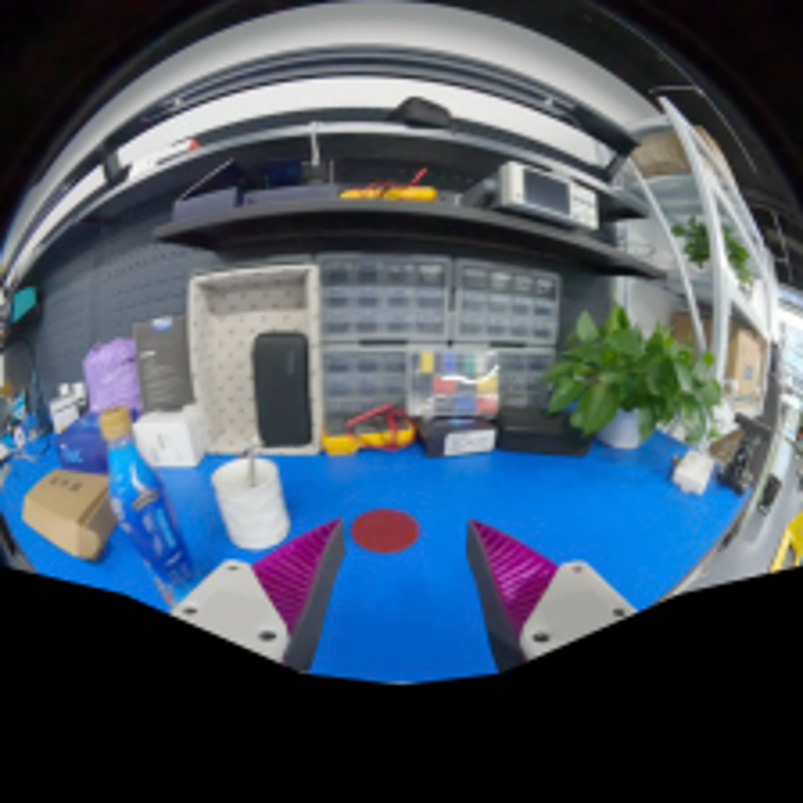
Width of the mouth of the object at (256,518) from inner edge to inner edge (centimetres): 7.9
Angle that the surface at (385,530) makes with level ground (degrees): 0
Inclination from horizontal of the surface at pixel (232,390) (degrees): 87
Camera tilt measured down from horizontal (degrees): 18
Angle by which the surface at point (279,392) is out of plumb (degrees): 1
